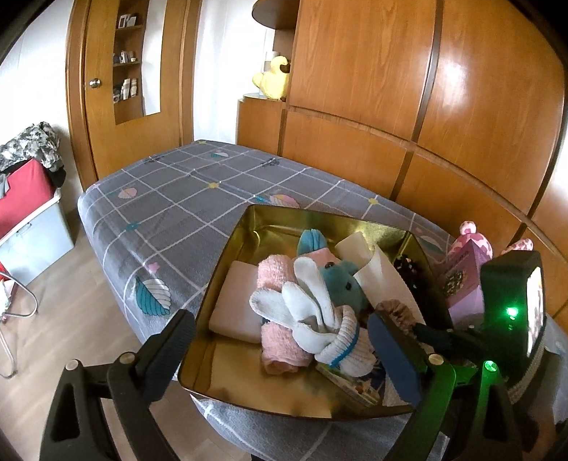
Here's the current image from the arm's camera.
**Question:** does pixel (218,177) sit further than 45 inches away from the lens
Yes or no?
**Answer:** No.

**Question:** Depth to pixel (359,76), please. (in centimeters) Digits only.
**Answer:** 45.3

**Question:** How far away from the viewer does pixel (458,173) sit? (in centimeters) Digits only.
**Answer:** 41.2

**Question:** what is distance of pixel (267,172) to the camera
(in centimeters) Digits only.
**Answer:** 57.3

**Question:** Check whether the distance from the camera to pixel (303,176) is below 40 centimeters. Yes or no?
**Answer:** No.

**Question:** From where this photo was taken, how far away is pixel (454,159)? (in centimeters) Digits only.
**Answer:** 40.3

